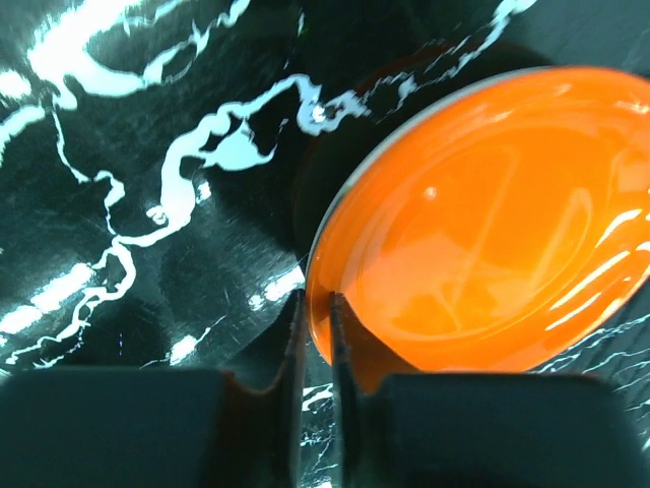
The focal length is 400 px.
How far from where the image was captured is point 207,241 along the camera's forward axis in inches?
5.92

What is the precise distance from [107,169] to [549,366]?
10.08 inches

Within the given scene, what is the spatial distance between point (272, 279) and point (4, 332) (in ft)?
0.362

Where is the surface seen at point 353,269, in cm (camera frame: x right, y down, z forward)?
(1.1, 0.9, 16.0)

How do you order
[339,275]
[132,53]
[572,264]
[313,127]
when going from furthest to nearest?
[572,264]
[339,275]
[313,127]
[132,53]

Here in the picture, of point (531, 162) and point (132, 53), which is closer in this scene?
point (132, 53)

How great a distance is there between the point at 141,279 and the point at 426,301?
0.120 m

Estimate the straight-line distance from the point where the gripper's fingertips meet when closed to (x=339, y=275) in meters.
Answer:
0.013

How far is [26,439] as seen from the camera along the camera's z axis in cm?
3.0

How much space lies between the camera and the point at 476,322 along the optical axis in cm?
19.1

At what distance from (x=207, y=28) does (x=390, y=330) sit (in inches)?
5.49

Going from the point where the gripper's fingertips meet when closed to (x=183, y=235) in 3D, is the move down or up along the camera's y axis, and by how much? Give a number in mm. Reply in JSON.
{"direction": "up", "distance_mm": 24}

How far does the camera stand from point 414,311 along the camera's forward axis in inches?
7.11

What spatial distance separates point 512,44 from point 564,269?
0.344ft

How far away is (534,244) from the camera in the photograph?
0.555 ft

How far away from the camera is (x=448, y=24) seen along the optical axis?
12.1 cm

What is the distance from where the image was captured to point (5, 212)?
0.131 meters

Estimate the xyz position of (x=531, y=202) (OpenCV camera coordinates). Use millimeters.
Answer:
(82, -18, 157)

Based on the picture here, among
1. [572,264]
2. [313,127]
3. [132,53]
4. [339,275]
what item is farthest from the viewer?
[572,264]

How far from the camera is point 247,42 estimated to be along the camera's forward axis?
0.115 m

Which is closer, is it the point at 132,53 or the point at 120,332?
the point at 132,53

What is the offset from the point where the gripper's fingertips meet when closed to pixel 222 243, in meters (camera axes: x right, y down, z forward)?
(-0.038, -0.021, 0.003)

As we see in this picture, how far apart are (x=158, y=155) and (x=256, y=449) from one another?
0.102 m

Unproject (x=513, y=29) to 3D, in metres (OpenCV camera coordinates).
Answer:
(0.060, -0.070, 0.125)

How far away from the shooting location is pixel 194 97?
12.1 centimetres

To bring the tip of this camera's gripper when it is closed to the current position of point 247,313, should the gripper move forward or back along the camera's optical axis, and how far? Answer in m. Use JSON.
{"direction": "forward", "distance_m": 0.025}
